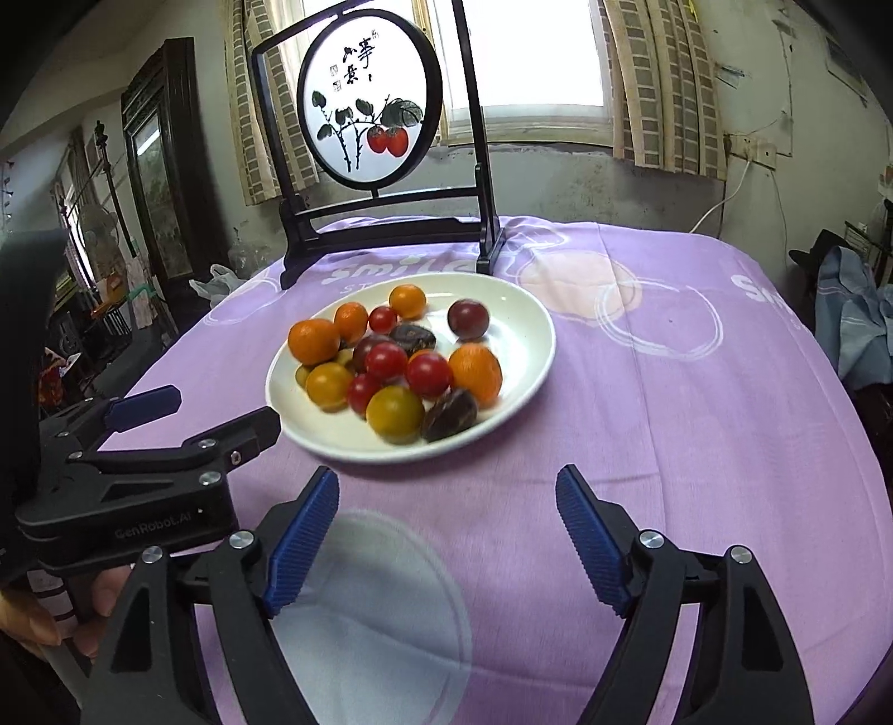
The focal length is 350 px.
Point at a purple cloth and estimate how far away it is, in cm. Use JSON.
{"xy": [702, 411], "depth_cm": 21.7}
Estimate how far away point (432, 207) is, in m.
1.081
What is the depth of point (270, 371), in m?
0.286
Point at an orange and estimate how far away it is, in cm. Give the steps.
Location: (475, 368)
Endpoints: (452, 354), (500, 389)
Apparent size = √((500 - 452)² + (389 - 354)²) = 59 px
Actual size ≈ 4.2 cm
Distance = focal length × actual size / apparent size = 350 × 4.2 / 59 = 24.9 cm
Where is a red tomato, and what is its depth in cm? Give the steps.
Location: (385, 361)
Endpoints: (375, 377), (397, 345)
Apparent size = √((397 - 375)² + (377 - 345)²) = 39 px
Actual size ≈ 2.8 cm
Distance = focal length × actual size / apparent size = 350 × 2.8 / 39 = 25.1 cm
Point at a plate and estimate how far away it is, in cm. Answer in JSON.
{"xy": [519, 338], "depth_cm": 30.7}
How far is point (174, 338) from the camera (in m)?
1.497
